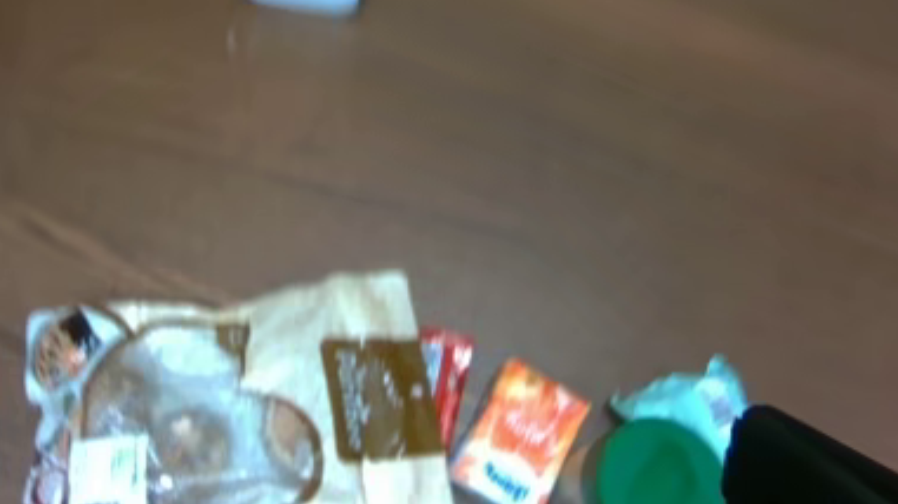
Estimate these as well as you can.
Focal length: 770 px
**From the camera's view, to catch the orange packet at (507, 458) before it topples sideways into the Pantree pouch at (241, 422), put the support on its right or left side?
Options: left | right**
left

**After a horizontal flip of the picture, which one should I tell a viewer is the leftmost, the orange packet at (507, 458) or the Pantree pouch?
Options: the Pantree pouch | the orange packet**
the orange packet

